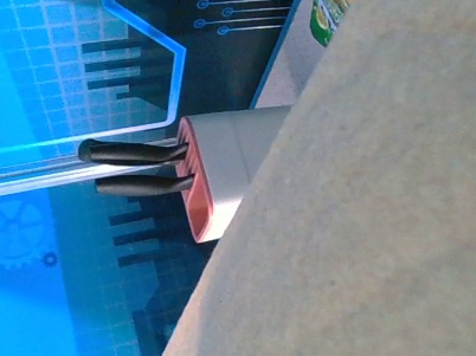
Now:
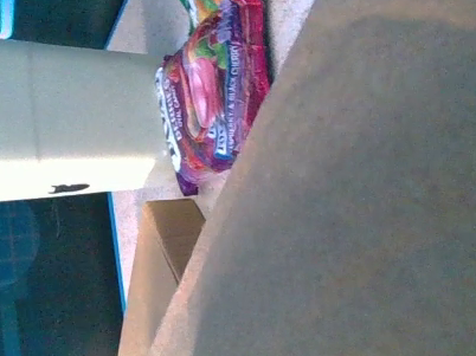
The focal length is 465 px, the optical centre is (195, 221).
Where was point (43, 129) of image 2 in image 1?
[252, 171]
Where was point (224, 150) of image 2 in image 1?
hidden
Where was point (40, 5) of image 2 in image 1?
[199, 90]
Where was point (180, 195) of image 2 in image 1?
hidden
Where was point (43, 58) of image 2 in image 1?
[241, 120]
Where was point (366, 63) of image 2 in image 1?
moved
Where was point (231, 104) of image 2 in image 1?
hidden
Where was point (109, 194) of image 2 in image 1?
hidden
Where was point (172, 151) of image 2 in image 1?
hidden
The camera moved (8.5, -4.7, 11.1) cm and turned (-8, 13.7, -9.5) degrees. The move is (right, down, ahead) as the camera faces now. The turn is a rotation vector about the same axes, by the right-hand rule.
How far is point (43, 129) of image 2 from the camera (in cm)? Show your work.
Same point in image 1: (252, 171)
Lens distortion: small
Without the rotation = (252, 171) rotated by (8, -13.7, 9.5) degrees = (154, 105)
Disparity in x = 154 − 43 = 111 px
Pixels from centre = 154 − 195 = -41 px
Depth = (focal length × move right − pixels from centre × move ahead) / disparity = (465 × 8.5 − (-41) × 11.1) / 111 = (3952.5 − (-455.1)) / 111 = 4407.6 / 111 = 39.7 cm
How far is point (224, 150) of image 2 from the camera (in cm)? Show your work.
Same point in image 1: hidden, so can't triangulate
Depth ≈ 34.5 cm
